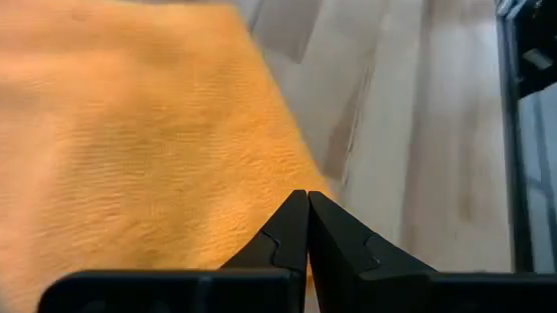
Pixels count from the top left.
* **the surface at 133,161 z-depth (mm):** 140
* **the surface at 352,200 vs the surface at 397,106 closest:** surface at 352,200
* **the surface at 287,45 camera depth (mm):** 223
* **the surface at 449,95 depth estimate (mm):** 275
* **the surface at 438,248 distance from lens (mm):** 212
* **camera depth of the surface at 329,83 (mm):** 226
